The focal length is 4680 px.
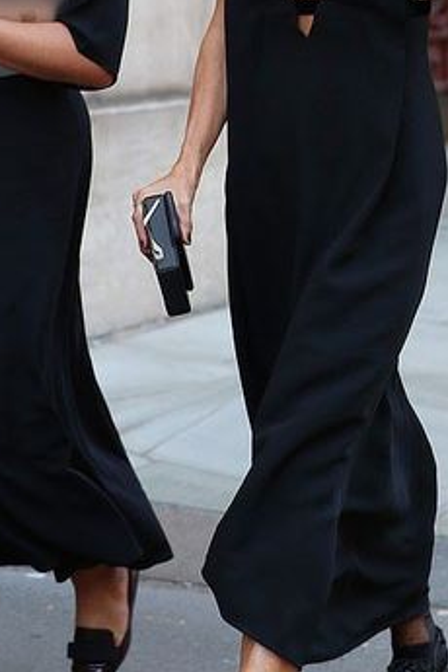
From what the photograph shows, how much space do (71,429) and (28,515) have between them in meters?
0.20

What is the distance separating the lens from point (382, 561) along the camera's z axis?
25.7ft

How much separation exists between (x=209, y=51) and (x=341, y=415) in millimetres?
756

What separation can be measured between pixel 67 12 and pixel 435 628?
125cm

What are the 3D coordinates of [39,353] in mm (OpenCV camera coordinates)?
(-317, 30, 8084)

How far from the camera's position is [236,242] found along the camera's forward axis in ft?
25.3

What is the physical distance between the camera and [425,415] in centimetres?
1179

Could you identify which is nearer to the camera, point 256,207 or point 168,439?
point 256,207

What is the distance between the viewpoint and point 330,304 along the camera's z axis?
7468 millimetres

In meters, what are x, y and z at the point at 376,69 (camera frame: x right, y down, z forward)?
(0.25, -0.43, 7.54)

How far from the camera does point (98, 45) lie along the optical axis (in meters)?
8.05

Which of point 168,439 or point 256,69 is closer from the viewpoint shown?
point 256,69

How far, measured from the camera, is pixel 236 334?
7.81 m

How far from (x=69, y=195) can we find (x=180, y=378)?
169 inches

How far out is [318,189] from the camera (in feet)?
24.8

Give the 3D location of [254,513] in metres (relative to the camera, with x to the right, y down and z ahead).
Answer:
(0.05, 0.28, 7.40)

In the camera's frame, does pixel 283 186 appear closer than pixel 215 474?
Yes

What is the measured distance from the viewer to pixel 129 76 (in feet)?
44.0

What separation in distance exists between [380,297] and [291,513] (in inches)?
15.9

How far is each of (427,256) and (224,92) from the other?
437 millimetres

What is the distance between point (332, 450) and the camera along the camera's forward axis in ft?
24.4
